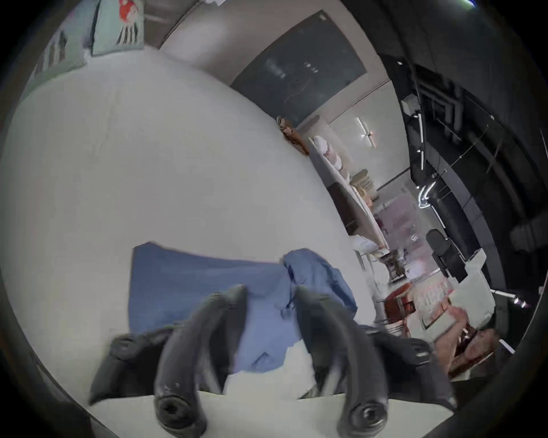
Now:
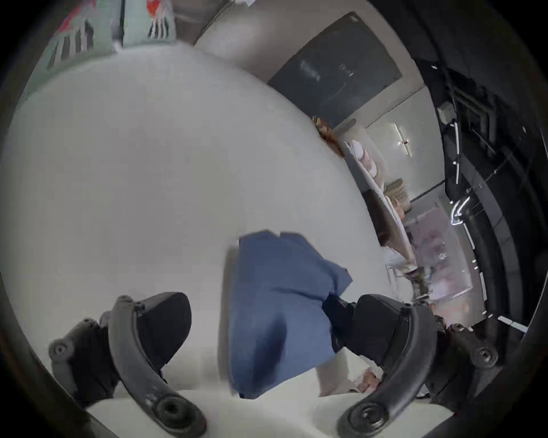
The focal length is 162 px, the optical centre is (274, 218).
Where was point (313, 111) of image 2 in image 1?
[276, 111]
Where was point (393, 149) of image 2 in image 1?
[357, 142]
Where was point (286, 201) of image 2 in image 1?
[260, 211]
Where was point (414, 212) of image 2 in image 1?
[382, 200]
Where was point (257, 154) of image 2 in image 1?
[230, 169]
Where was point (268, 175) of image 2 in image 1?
[242, 189]
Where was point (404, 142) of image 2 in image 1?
[368, 134]
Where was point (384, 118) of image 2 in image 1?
[347, 113]
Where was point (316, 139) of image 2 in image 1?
[281, 142]
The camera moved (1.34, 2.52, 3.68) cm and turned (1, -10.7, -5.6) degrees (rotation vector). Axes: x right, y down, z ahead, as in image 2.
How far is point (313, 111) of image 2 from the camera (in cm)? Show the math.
In image 1: (276, 111)
Lens distortion: too large to triangulate
Depth ≈ 240.7 cm
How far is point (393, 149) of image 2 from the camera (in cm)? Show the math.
In image 1: (357, 142)
Lens distortion: too large to triangulate
Depth ≈ 282.8 cm
